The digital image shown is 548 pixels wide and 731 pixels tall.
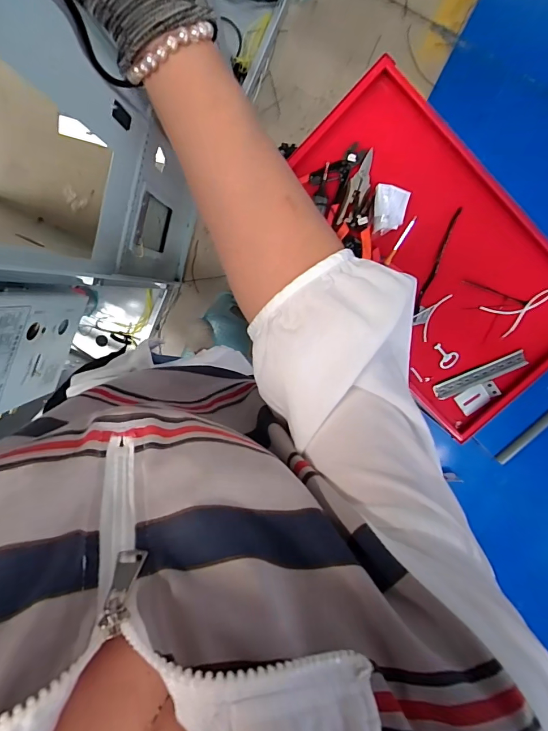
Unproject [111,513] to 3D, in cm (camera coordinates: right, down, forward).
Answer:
(-8.3, 7.5, 20.2)

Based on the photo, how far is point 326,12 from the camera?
1463 mm

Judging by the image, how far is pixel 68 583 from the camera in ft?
0.556

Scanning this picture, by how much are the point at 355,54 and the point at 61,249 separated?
4.625 feet

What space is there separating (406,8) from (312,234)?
5.814ft

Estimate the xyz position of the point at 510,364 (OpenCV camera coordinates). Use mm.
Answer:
(516, -3, 865)

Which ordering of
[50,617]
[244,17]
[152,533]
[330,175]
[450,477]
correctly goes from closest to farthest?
[50,617], [152,533], [330,175], [244,17], [450,477]

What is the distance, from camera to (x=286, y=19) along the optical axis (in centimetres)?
146.7

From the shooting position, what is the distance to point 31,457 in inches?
7.73

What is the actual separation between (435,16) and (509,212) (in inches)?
43.24

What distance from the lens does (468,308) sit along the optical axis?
859 mm

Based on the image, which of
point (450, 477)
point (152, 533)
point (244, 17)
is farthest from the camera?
point (450, 477)

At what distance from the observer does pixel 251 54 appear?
1.486 m

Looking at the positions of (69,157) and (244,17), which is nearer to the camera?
(244,17)

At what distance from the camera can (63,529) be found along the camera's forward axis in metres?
0.183

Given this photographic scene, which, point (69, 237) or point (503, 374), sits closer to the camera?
point (503, 374)

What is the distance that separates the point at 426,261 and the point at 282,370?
0.689 m

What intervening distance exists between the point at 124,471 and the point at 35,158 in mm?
1896

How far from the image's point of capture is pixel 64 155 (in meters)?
1.618

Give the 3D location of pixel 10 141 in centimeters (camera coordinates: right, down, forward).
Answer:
(-106.7, -90.7, 160.4)

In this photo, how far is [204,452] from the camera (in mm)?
218

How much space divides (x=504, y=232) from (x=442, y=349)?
0.906 ft

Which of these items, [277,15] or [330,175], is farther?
[277,15]
